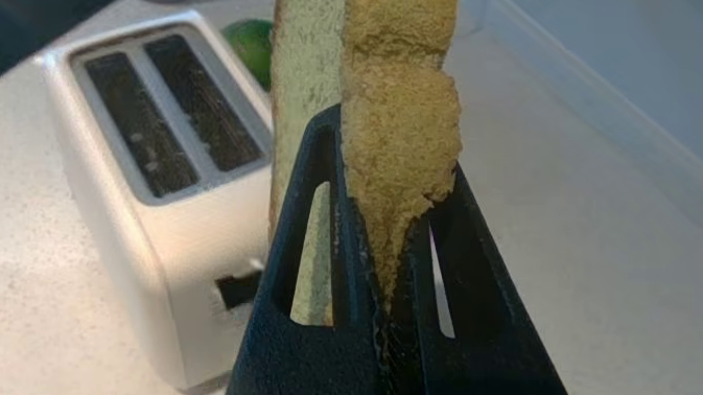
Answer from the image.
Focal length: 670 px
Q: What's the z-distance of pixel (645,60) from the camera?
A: Estimated at 660 mm.
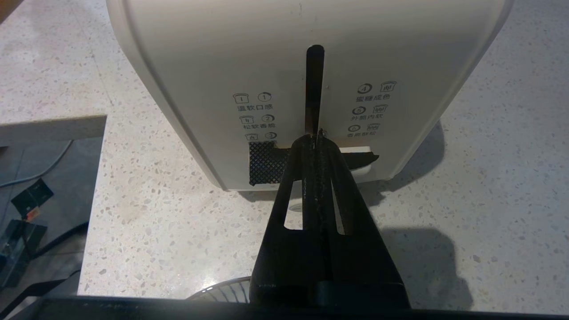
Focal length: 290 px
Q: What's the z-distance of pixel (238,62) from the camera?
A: Estimated at 84 mm.
